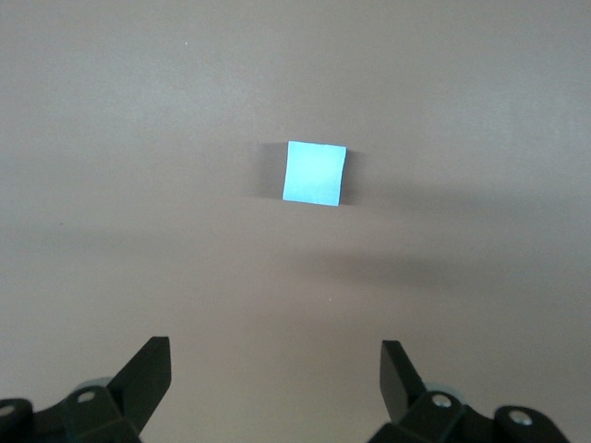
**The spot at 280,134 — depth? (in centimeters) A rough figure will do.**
42cm

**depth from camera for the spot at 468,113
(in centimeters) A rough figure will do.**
41cm

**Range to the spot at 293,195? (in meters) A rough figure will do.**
0.37m

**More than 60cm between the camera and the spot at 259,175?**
no

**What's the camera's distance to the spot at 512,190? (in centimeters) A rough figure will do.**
42cm

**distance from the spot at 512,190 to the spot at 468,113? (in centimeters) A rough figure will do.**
11cm

